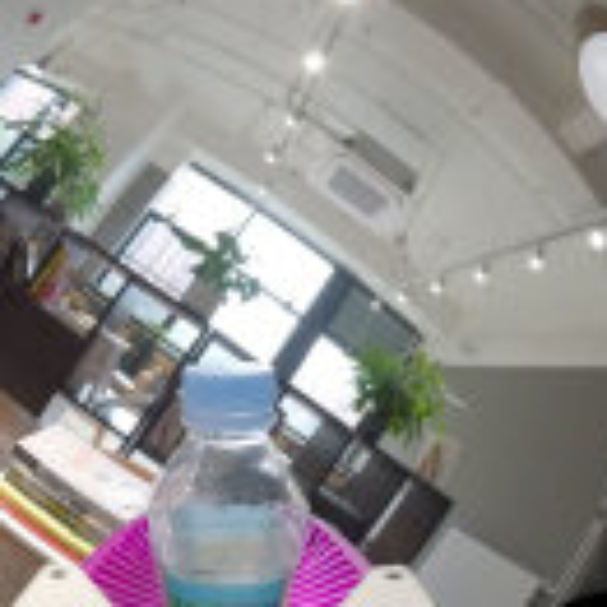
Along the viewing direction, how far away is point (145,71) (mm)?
5092 mm

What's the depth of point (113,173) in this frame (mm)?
5165 mm

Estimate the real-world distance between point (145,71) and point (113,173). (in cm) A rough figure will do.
174 cm

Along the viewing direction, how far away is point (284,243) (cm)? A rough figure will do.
651 cm

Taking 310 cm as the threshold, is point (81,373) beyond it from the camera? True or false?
false

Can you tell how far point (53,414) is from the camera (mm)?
1362 mm

